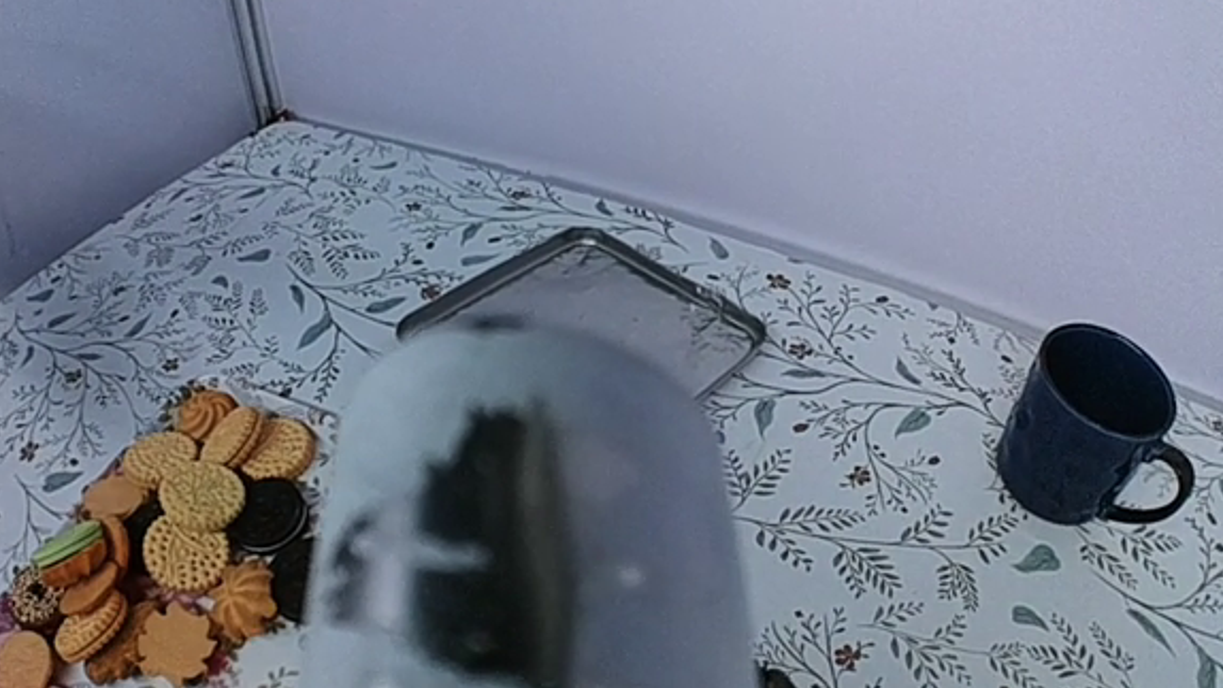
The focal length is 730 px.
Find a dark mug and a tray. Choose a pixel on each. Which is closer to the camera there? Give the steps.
Dark mug: pixel (1115, 382), depth ≈ 35.2 cm
Tray: pixel (584, 284), depth ≈ 52.3 cm
Comparison: 35.2 < 52.3
Closer to the camera: dark mug
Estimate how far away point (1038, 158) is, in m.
0.43
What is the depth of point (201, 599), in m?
0.32
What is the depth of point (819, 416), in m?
0.42
